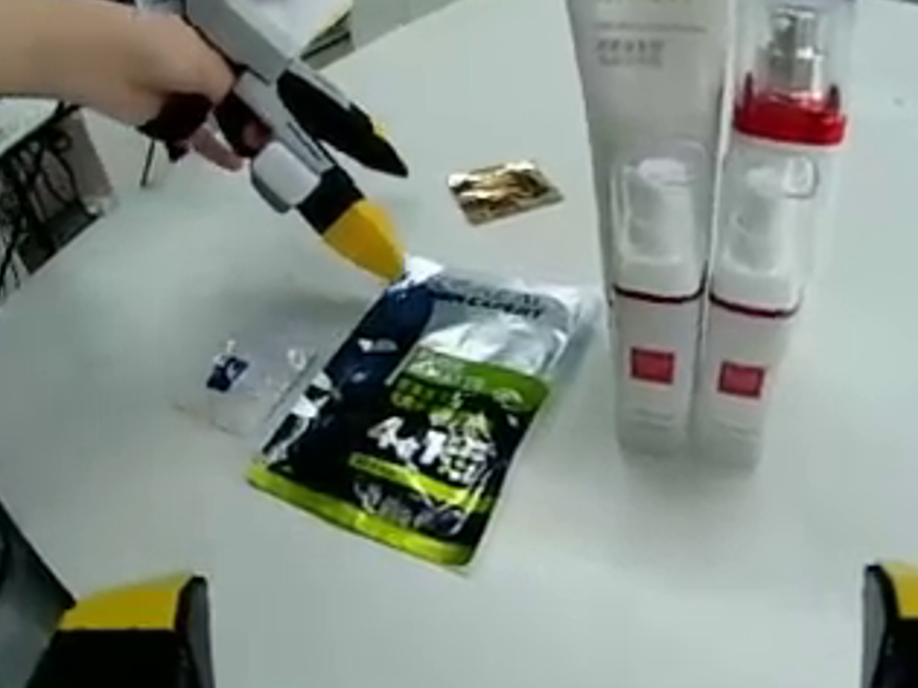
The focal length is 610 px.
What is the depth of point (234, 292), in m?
0.356
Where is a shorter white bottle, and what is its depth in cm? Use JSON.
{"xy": [654, 188], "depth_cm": 16.7}
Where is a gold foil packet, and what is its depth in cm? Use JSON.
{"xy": [499, 190], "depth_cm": 41.0}
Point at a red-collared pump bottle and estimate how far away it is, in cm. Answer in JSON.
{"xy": [791, 16], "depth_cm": 16.1}
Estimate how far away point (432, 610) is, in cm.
19.2
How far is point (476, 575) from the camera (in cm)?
20.2
